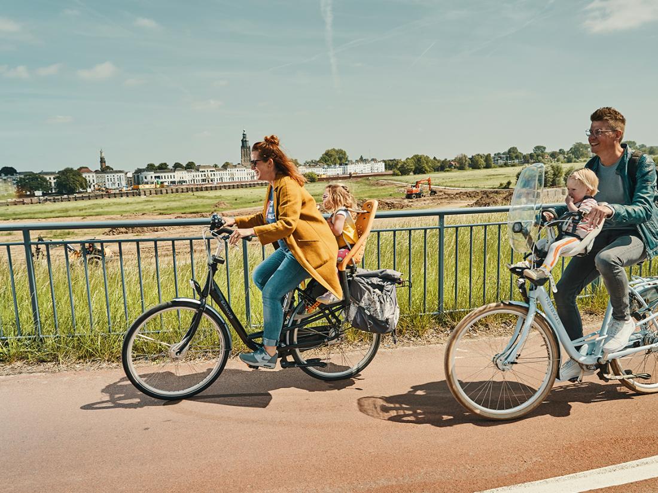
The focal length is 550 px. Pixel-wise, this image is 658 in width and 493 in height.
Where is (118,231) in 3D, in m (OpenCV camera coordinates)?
(-17.44, -1.27, 45.47)

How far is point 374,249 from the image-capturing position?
359 inches

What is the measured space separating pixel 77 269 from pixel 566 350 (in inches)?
255

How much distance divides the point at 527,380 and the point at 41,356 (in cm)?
440

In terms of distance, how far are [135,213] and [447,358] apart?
266ft

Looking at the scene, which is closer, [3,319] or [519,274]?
[519,274]

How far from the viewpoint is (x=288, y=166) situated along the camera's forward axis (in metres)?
4.20

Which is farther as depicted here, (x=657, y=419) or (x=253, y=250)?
(x=253, y=250)

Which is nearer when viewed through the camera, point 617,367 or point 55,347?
point 617,367

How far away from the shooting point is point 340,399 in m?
4.28

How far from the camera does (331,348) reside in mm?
4773

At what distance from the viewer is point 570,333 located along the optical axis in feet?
13.6

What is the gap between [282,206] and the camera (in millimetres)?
4070

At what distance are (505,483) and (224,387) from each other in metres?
2.43

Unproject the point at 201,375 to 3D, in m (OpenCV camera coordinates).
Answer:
(-1.08, 1.09, 4.64)

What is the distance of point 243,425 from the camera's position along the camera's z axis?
12.8 feet

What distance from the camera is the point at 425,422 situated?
384 centimetres

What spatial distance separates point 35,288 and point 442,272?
4300 mm

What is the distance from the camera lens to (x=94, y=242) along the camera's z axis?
5.34 m

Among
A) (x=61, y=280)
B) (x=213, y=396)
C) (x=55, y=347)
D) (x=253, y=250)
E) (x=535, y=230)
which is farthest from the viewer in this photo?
(x=253, y=250)

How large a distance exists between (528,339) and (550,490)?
3.45 feet

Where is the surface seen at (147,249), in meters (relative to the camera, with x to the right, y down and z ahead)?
(-9.38, 0.14, 28.31)

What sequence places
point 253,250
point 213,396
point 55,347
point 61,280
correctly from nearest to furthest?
point 213,396 < point 55,347 < point 61,280 < point 253,250
